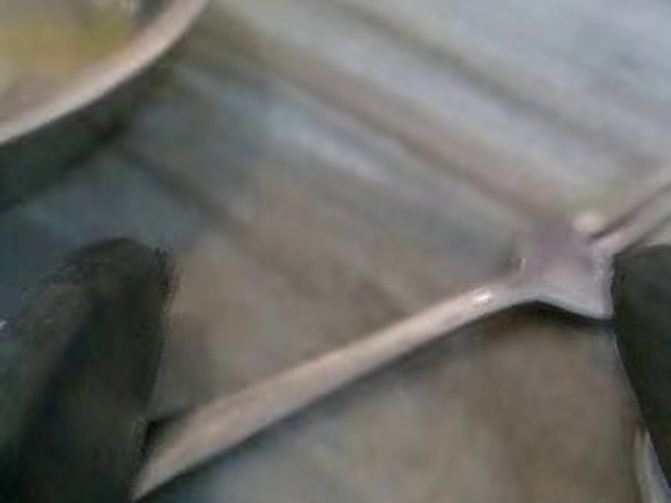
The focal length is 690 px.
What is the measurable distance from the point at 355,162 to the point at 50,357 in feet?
0.282

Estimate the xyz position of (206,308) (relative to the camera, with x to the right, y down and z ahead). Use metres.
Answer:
(-0.021, 0.009, 0.111)

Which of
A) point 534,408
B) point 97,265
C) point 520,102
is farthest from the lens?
point 520,102

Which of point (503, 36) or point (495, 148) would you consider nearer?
point (495, 148)

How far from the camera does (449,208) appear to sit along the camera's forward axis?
0.440 ft

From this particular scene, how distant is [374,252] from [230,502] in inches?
2.04

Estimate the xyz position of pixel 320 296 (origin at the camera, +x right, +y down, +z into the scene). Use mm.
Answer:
(-3, 8, 115)

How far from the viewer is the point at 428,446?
0.098 metres

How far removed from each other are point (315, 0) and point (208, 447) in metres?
0.131

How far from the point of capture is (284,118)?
0.483ft

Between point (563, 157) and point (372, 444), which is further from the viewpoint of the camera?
point (563, 157)

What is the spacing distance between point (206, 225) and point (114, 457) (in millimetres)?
53

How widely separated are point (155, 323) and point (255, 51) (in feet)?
0.302

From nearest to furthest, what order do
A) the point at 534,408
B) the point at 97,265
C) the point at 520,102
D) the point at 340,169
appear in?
1. the point at 97,265
2. the point at 534,408
3. the point at 340,169
4. the point at 520,102

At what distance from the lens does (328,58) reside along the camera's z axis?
0.543 feet

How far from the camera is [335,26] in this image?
175 millimetres

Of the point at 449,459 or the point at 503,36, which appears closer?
the point at 449,459

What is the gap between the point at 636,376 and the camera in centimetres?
9.2

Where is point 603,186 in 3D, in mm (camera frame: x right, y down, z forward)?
(58, -14, 144)

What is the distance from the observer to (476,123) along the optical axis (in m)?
0.155

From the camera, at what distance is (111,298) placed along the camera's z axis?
0.078m

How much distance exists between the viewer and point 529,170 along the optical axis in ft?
0.476
